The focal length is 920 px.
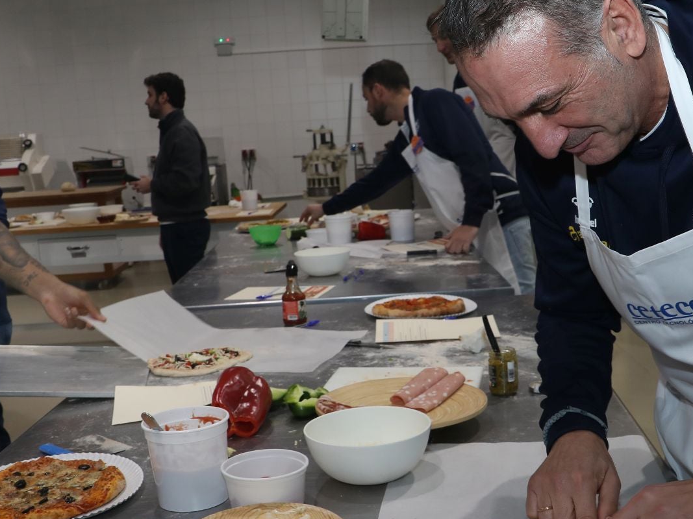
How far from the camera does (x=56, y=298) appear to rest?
2.46 metres

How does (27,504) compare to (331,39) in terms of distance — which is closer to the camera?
(27,504)

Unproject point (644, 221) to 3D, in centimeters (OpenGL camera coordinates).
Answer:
(43, 5, -134)

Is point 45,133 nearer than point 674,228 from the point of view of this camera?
No

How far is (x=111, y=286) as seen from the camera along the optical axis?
29.1 ft

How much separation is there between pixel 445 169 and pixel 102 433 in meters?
2.95

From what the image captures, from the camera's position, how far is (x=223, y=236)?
209 inches

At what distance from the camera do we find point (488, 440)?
5.56 ft

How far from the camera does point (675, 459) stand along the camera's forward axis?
63.3 inches

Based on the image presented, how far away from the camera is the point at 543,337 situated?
1602mm

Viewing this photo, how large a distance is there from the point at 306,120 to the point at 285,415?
7.71 metres

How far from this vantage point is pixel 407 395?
1.80 metres

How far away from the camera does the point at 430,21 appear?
3.98 m

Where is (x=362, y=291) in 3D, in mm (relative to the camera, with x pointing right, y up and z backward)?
(56, -116, -3288)

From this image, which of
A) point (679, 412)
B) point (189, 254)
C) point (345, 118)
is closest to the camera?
point (679, 412)

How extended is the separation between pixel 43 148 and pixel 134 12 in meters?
1.65

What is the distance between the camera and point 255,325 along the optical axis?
2851mm

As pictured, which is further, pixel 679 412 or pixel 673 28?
pixel 679 412

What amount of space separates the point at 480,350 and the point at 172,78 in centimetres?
447

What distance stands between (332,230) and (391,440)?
2745 mm

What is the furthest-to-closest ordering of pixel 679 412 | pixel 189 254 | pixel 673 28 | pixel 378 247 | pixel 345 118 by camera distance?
pixel 345 118 > pixel 189 254 > pixel 378 247 > pixel 679 412 > pixel 673 28

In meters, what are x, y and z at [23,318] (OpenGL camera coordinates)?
(-2.67, -0.49, -7.62)

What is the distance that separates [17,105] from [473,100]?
6.18 m
